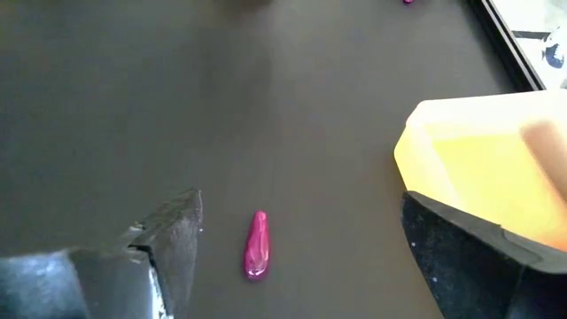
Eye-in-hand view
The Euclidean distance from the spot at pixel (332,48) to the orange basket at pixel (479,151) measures 8.4 inches.
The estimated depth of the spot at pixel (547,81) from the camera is 15.1 inches.
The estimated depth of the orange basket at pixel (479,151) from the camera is 12.6 inches.
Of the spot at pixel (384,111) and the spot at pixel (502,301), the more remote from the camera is the spot at pixel (384,111).
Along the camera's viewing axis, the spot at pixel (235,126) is 11.8 inches out.
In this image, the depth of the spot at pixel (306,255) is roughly 9.8 inches.
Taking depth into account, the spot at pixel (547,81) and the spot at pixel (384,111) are 9.7 inches apart.
